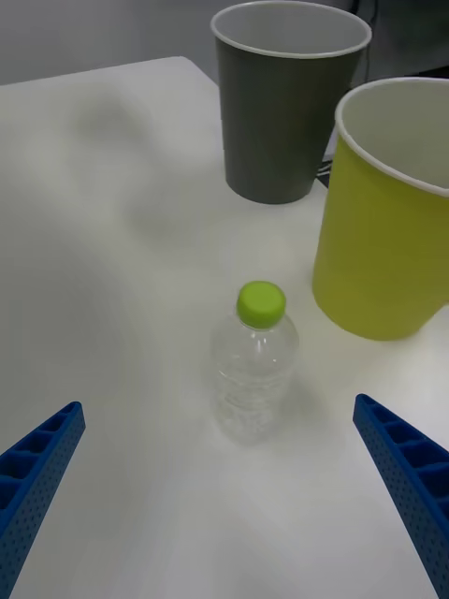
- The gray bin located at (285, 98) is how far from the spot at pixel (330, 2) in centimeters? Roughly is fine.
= 221
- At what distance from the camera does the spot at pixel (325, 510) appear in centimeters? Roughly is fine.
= 35
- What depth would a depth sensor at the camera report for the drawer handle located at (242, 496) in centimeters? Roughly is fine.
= Drawer handle not found
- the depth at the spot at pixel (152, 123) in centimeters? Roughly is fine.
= 78
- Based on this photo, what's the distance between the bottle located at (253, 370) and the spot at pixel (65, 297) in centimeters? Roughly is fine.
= 33
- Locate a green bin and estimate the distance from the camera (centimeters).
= (388, 211), 31 cm
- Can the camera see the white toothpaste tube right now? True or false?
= False
